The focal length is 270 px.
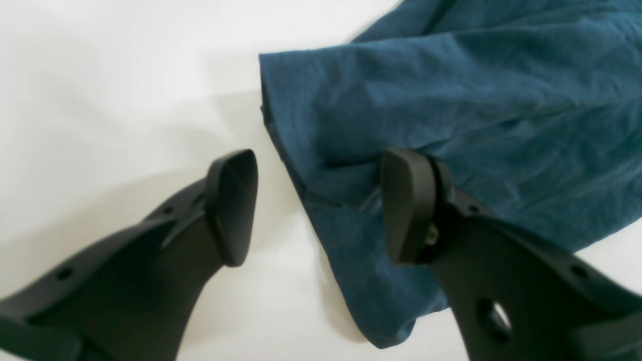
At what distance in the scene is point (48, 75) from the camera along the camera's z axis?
0.14 metres

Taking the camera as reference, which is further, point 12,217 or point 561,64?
point 12,217

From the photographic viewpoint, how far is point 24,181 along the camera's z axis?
0.16 m

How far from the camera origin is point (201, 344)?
0.18m

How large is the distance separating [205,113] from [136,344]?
111 millimetres

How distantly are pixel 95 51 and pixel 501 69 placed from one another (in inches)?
7.70

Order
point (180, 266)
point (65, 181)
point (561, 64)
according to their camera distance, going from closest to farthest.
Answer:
point (180, 266) → point (561, 64) → point (65, 181)

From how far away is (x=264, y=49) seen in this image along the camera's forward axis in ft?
0.44

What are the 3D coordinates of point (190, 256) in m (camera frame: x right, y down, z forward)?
(-0.038, 0.021, 0.076)

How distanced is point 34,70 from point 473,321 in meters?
0.23

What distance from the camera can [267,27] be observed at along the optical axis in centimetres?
13.1

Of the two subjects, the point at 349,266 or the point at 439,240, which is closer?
the point at 439,240

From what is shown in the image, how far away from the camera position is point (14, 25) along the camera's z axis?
0.14 m

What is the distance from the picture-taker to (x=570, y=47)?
11.5 centimetres

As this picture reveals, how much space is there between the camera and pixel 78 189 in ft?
0.52

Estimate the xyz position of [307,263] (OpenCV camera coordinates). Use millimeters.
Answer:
(-11, 46, 158)

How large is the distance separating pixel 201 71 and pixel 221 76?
0.034 ft

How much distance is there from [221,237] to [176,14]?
0.384ft

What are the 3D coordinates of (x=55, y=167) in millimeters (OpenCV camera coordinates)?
(-158, -9, 157)

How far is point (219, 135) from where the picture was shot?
14.4 cm

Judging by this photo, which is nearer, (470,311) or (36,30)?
(470,311)

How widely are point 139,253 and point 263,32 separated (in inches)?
4.47

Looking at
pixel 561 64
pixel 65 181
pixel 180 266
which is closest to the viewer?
pixel 180 266
